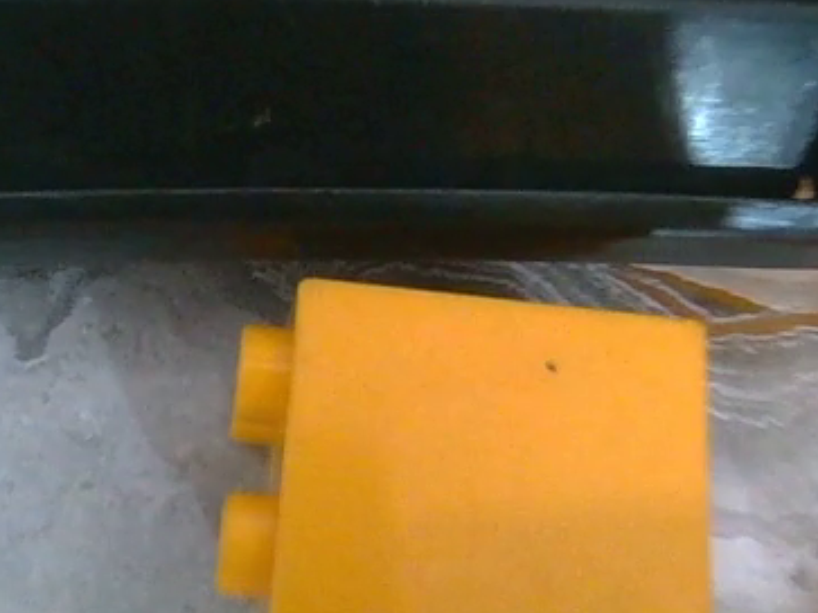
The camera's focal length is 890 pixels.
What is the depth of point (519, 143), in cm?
8.1
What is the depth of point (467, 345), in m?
0.080
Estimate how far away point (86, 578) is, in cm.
10.2
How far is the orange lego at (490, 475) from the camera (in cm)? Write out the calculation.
Actual size ≈ 3.8 cm
Edge pixels: (276, 458), (705, 494)
Size in the image = √((705 − 276)² + (494 − 458)²) = 431 px
Depth = focal length × actual size ÷ size in the image = 890 × 3.8 ÷ 431 = 7.8 cm
